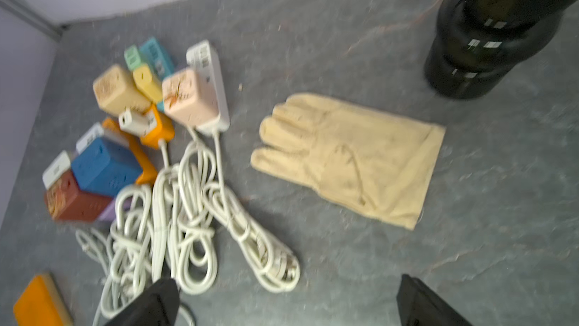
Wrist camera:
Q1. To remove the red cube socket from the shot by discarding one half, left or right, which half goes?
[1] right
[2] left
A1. [2]

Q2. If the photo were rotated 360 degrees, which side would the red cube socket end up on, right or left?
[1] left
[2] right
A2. [1]

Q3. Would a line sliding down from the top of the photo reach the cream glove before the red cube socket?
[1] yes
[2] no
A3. [1]

